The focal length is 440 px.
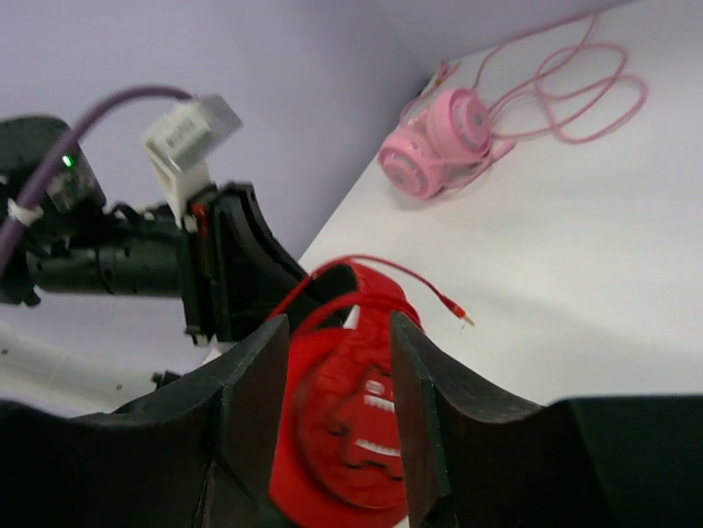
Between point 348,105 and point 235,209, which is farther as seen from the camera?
point 348,105

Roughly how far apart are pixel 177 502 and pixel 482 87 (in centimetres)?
76.1

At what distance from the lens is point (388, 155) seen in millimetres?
588

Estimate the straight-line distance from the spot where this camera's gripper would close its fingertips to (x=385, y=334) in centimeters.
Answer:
4.1

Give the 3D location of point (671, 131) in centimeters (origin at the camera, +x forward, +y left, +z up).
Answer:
(40.5, -30.0, 12.8)

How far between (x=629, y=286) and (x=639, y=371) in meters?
0.074

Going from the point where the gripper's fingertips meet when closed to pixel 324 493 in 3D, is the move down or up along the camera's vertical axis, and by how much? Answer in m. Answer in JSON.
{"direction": "down", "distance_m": 0.068}

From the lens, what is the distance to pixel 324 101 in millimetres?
844

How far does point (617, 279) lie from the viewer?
35.7cm

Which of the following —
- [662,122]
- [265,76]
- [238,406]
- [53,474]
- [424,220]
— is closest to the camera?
[53,474]

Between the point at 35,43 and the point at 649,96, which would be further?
the point at 35,43

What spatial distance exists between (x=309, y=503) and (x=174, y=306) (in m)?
0.676

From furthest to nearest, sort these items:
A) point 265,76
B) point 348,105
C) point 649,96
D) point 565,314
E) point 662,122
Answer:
point 348,105 > point 265,76 > point 649,96 > point 662,122 > point 565,314

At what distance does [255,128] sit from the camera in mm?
786

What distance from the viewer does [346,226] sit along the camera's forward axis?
0.751 meters

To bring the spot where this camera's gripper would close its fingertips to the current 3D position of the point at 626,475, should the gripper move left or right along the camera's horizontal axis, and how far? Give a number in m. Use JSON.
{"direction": "right", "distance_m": 0.024}

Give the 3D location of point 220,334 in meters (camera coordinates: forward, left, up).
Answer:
(0.292, 0.090, -0.046)

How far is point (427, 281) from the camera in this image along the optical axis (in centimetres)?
51.8

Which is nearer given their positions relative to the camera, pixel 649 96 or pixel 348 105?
pixel 649 96

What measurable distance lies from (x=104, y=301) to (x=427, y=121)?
0.583 metres

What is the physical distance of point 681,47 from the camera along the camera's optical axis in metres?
0.459

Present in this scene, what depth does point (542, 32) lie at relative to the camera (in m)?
0.677

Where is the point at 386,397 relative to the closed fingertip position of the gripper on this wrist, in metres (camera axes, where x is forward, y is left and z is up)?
(0.022, -0.018, -0.032)

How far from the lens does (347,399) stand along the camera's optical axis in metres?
0.166

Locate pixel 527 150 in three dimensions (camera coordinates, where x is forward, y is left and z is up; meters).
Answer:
(0.535, -0.215, 0.145)

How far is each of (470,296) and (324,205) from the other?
48.2 centimetres

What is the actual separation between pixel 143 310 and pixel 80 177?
55.5 centimetres
